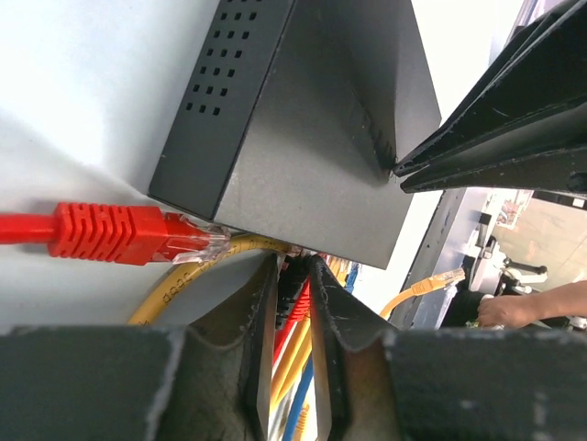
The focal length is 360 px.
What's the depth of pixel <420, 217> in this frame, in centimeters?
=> About 37.4 cm
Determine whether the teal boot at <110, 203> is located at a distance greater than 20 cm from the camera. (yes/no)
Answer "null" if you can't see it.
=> null
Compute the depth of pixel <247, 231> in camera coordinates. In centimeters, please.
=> About 10.1 cm
